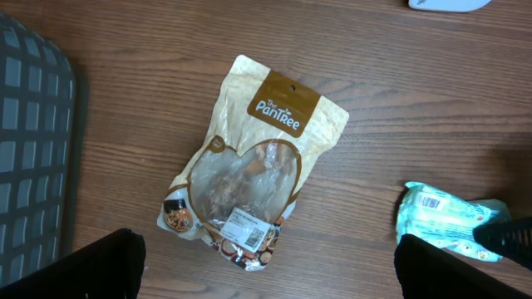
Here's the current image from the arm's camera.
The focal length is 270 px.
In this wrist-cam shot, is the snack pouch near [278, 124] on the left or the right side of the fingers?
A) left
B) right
B) right
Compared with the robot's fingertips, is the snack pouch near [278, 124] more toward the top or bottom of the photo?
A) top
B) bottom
A) top
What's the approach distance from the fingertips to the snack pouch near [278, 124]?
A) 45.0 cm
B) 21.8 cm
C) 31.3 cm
B) 21.8 cm
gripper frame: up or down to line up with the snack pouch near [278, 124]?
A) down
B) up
A) down
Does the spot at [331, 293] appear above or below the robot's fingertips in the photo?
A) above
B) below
B) below
